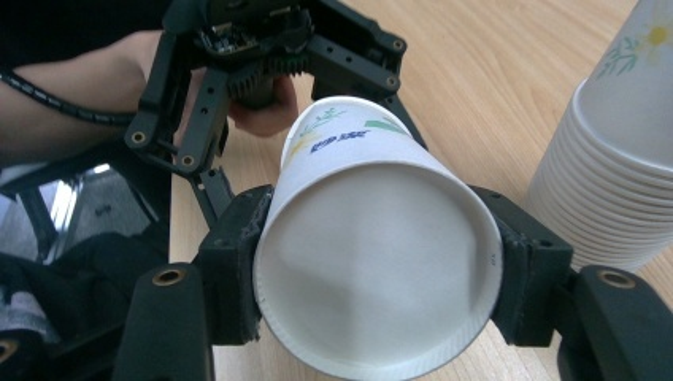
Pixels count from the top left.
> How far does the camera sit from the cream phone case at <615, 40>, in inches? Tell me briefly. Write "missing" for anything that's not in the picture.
missing
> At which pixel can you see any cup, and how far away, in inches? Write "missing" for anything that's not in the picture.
<349, 150>, 2.9 in
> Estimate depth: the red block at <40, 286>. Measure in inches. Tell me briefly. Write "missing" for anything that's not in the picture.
missing
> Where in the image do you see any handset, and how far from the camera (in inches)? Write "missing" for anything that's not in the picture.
missing
